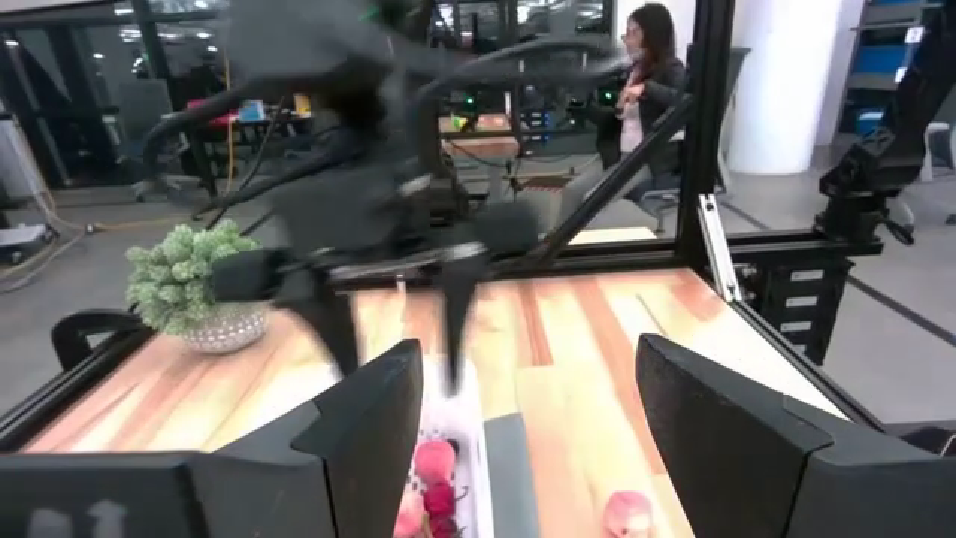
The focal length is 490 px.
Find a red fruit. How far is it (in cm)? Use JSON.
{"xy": [629, 505], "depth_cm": 31.1}
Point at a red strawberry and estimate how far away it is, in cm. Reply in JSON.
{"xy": [439, 495], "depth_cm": 33.2}
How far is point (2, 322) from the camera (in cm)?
268.8
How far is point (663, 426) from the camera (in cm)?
9.3
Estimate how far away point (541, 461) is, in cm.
38.1
